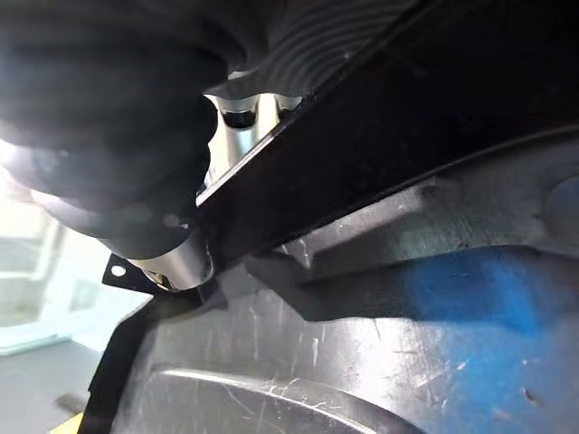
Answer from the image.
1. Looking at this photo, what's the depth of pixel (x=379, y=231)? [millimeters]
81 millimeters
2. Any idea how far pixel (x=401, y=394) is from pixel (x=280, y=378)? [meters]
0.037 meters
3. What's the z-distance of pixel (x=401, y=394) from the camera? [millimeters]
71 millimeters
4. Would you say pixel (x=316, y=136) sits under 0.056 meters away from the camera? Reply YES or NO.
NO
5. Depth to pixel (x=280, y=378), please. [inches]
3.6 inches
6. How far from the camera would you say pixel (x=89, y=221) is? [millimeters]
71 millimeters
